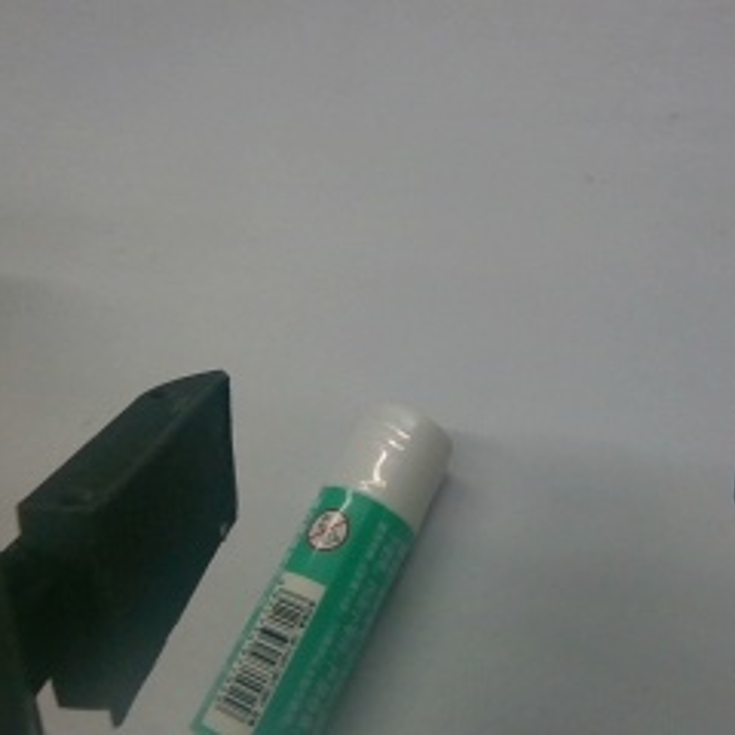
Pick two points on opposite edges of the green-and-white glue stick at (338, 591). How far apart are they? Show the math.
True size ≈ 2.3 cm
Endpoints: (283, 561), (377, 613)
Size in the image = √((377 − 283)² + (613 − 561)²) = 107 px
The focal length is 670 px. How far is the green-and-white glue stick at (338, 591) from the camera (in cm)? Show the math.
Depth = focal length × true size ÷ size in the image = 670 × 2.3 ÷ 107 = 14.4 cm
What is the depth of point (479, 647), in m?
0.153
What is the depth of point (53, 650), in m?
0.065
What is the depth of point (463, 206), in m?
0.244
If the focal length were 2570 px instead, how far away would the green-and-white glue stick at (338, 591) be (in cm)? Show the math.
Depth = focal length × true size ÷ size in the image = 2570 × 2.3 ÷ 107 = 55.2 cm
